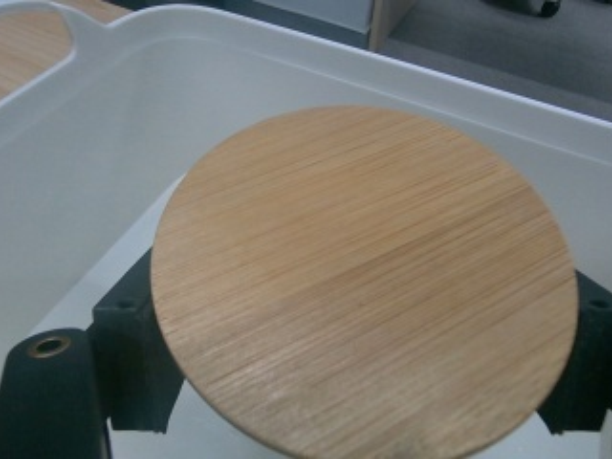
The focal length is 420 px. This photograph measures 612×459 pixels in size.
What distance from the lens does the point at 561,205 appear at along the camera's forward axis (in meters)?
0.17

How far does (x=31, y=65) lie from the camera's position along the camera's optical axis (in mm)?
313

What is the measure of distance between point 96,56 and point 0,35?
0.25 meters

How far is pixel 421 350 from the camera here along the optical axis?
56mm

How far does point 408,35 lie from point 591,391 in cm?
162.7

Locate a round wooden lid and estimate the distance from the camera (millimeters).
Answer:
[364,287], 60 millimeters

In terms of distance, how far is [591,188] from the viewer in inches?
6.24

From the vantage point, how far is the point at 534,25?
1562 mm

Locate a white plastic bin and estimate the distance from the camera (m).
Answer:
[16, 220], 0.162 m

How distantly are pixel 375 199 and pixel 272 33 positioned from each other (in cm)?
13.6

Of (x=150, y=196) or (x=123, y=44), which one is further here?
(x=150, y=196)

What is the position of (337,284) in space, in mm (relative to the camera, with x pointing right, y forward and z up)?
(5, 61, -8)

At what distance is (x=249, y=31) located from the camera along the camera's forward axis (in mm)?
181

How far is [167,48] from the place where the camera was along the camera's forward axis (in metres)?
0.19

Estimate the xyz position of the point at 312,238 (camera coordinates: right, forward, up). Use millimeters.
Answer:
(1, 64, -1)

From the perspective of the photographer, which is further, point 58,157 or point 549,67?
point 549,67

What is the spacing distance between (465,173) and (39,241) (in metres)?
0.18

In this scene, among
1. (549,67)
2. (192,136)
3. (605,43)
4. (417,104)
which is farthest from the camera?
(605,43)

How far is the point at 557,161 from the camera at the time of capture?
15.8 centimetres
